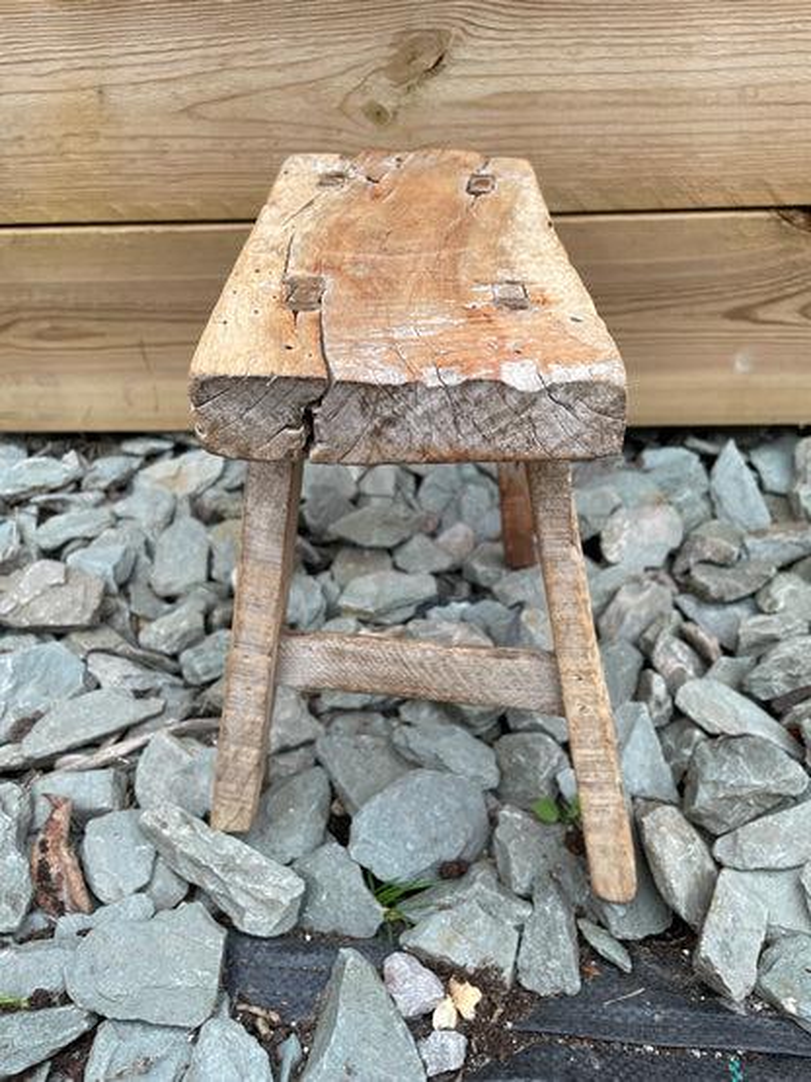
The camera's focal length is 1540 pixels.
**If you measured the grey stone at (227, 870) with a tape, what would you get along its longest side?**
~9 centimetres.

